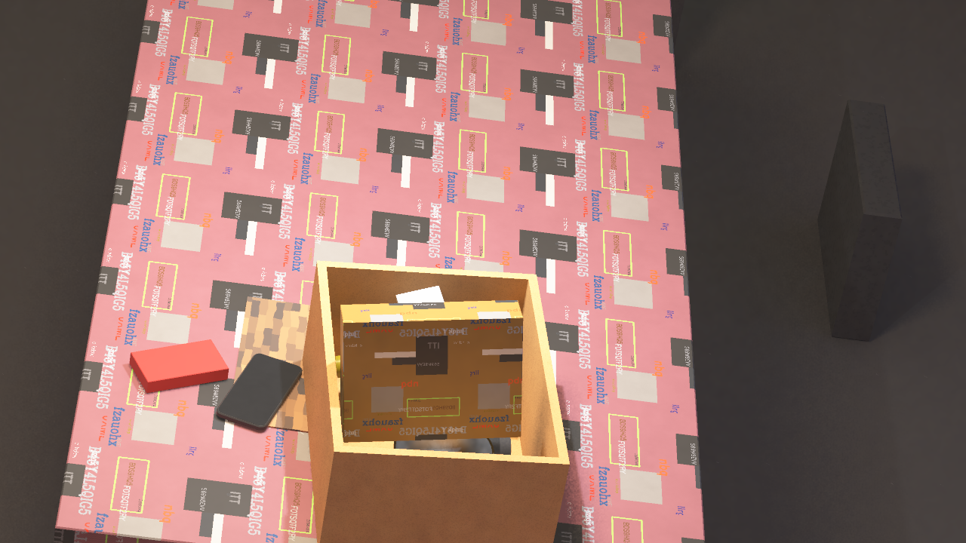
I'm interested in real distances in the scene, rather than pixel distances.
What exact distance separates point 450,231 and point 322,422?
2.139ft

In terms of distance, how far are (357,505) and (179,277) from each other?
0.616 metres

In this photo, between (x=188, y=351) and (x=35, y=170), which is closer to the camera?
(x=188, y=351)

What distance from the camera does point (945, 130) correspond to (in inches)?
279.67

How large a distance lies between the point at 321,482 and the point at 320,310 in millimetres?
254

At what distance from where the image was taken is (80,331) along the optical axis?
20.092 feet

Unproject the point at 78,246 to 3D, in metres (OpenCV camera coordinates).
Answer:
(-0.758, -0.046, 6.328)

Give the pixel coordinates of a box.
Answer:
[431, 370]

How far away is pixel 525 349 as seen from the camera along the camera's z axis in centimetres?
456.2

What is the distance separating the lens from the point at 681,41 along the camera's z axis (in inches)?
284.92

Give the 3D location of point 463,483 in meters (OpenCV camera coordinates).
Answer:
(-0.024, 0.267, 4.270)

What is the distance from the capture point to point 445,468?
13.953 ft

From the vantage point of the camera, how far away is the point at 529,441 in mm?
4490

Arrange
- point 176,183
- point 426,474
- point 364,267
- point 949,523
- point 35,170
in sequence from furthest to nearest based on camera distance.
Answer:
1. point 35,170
2. point 949,523
3. point 176,183
4. point 364,267
5. point 426,474

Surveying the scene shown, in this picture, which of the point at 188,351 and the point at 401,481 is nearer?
the point at 401,481

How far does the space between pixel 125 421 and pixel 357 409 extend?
34.3cm

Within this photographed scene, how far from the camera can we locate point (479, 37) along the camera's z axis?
211.64 inches

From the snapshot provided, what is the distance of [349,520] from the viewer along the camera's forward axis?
4.290m
